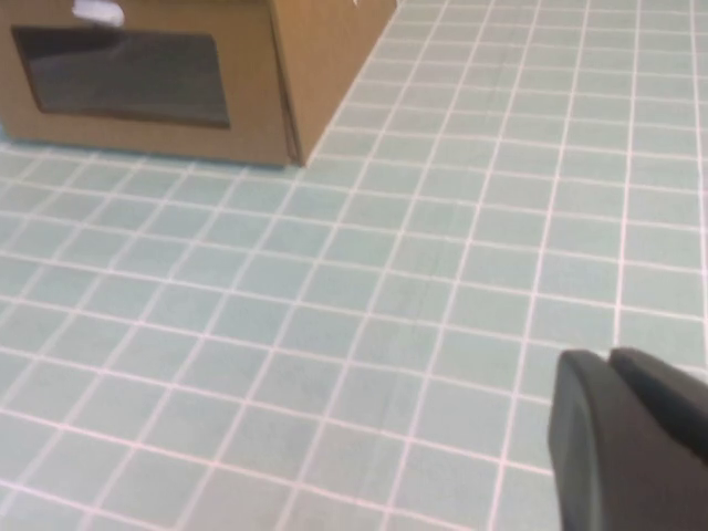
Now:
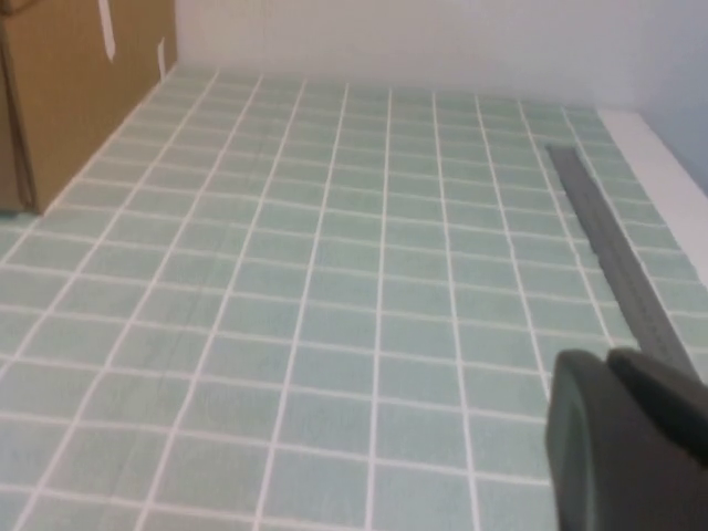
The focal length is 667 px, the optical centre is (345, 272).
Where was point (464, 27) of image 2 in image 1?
out of view
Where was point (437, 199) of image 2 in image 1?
[691, 128]
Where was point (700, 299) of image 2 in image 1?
out of view
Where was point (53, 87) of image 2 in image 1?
[310, 49]
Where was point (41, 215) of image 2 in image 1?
[304, 166]
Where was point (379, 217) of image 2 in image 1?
[625, 152]
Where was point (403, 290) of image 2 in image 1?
[648, 238]
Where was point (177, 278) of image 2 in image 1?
[422, 227]
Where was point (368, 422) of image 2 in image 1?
hidden
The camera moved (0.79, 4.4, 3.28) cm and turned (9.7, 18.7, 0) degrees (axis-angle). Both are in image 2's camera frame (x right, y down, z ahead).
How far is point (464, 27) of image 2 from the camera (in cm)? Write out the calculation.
Same point in image 1: out of view, so can't triangulate
Depth ≈ 71.4 cm
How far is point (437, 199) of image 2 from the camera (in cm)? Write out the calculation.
Same point in image 1: (691, 128)
Lens distortion: small
With the camera's turn undone = (691, 128) rotated by (-9.7, -18.7, 0) degrees = (443, 253)
Disparity in y = 253 - 199 = 54 px
Pixels from centre = 253 - 272 = -19 px
Depth = (focal length × move down - pixels from centre × move ahead) / disparity = (667 × 4.4 - (-19) × 3.28) / 54 = (2934.8 - (-62.32)) / 54 = 2997.12 / 54 = 55.5 cm
